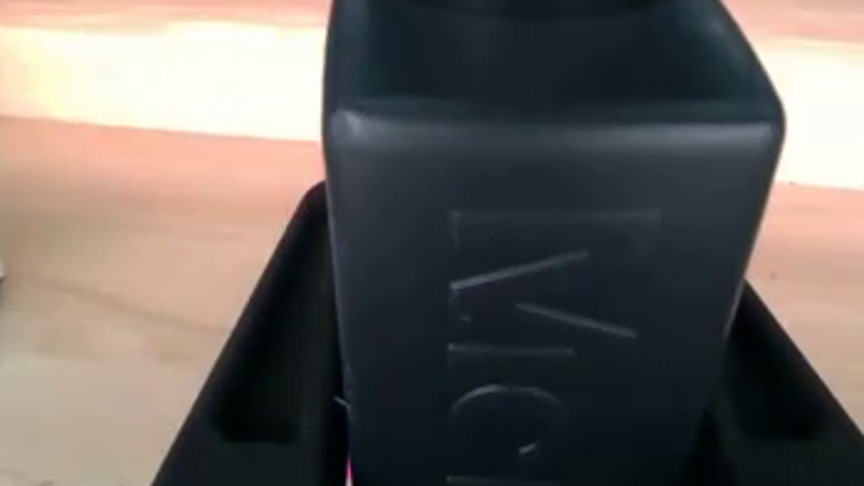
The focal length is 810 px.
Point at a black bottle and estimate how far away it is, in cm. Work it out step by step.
Location: (559, 127)
Opposite edges: (332, 209), (761, 209)
Apparent span = 761 - 332 = 429 px
Real span ≈ 3.4 cm
Depth = focal length · real span / apparent span = 810 · 3.4 / 429 = 6.4 cm
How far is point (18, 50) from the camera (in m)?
0.628
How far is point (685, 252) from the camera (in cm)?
6.6
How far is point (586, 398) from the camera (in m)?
0.075
